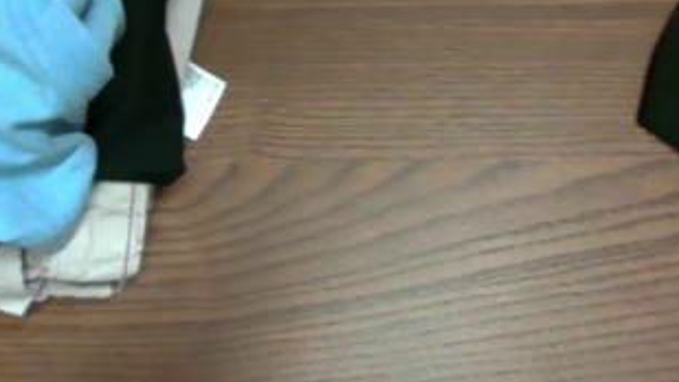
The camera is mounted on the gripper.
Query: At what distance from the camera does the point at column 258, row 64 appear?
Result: 0.385 metres
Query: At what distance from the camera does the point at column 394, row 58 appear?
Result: 0.390 metres
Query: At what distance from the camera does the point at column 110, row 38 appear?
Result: 0.270 metres
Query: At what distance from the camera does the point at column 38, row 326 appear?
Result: 0.341 metres
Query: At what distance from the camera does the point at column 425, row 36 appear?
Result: 0.395 metres
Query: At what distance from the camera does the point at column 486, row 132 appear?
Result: 0.382 metres
